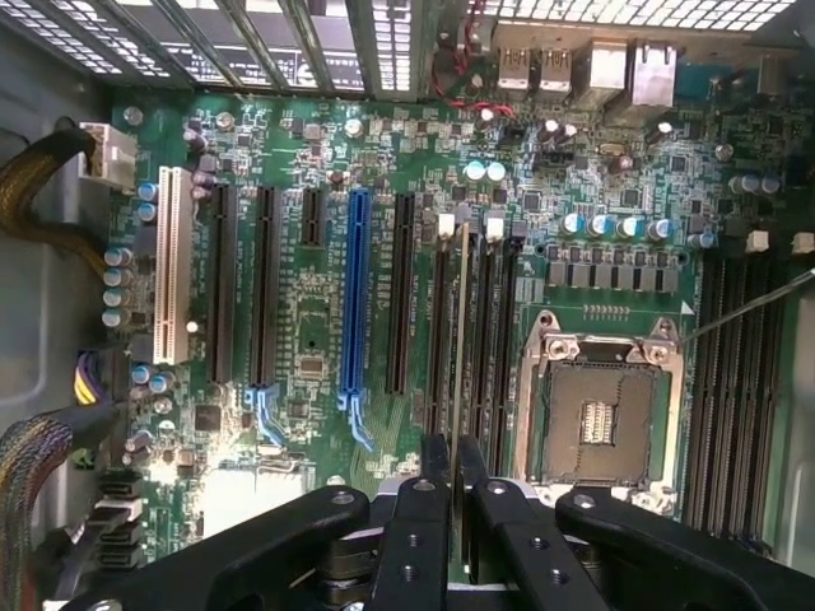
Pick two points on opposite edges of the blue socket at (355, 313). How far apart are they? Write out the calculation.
Actual span ≈ 10.8 cm
Edge pixels: (355, 190), (355, 439)
Span in pixels = 439 − 190 = 249 px
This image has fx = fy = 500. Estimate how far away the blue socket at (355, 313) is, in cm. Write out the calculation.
Distance from the camera = focal length × actual span / span in pixels = 500 × 10.8 / 249 = 21.7 cm
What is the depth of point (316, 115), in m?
0.225
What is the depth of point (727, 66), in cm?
21.2
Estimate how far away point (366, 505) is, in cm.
10.1
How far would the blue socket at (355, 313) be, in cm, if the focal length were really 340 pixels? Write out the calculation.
Distance from the camera = focal length × actual span / span in pixels = 340 × 10.8 / 249 = 14.7 cm
